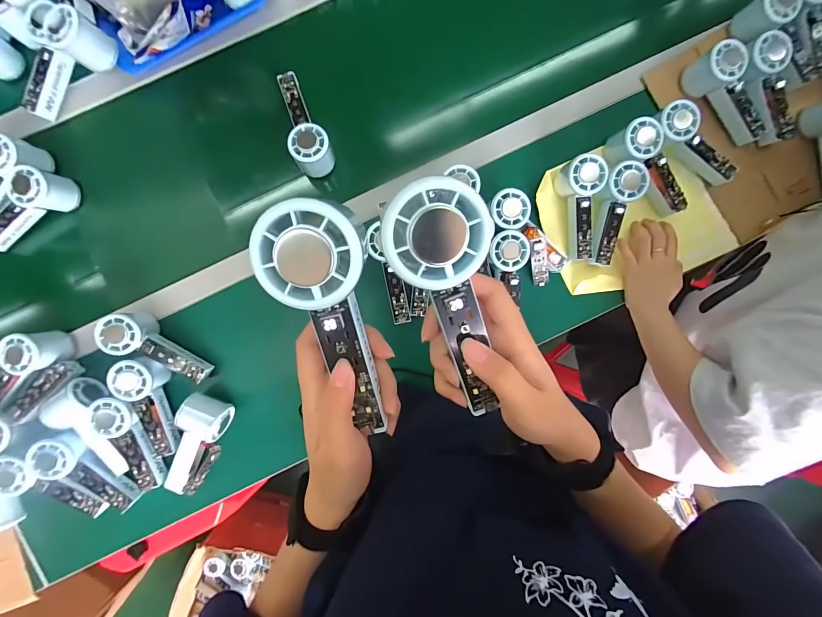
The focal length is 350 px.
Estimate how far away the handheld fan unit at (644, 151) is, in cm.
53.5
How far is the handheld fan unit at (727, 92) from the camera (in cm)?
53.9
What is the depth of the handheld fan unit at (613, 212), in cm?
53.8
